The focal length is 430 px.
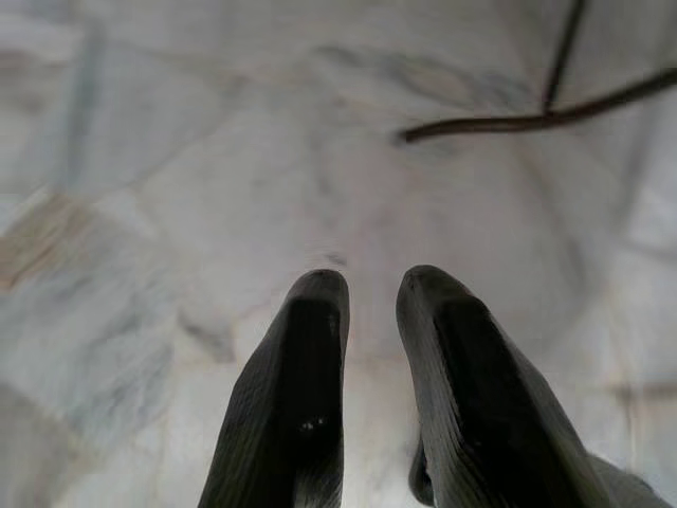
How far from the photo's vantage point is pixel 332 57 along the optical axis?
2.708 ft

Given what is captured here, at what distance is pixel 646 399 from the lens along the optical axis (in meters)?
0.616

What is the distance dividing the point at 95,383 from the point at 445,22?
920 millimetres

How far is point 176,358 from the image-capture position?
720 millimetres

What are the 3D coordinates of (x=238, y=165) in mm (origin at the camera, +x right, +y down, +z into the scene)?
(-197, -173, 812)

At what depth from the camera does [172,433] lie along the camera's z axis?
2.240 ft

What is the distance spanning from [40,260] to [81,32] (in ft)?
1.580

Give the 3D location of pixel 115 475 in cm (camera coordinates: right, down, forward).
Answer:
(-36.2, 34.7, 68.2)

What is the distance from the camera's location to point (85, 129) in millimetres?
846

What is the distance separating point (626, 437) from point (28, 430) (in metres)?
0.953

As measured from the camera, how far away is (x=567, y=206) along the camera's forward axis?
0.775m

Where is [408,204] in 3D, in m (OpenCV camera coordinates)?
(0.120, -0.095, 0.784)

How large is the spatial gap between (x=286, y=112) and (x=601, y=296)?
63.3 cm

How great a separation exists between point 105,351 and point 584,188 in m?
0.906

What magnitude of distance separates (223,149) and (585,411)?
0.746 meters

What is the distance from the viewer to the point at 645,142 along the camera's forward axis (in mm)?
789

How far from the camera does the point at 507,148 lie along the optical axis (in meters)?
0.793

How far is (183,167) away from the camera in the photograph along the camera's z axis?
82.0 centimetres

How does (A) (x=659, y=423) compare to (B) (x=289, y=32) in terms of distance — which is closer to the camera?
(A) (x=659, y=423)

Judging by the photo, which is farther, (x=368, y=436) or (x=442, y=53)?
(x=442, y=53)
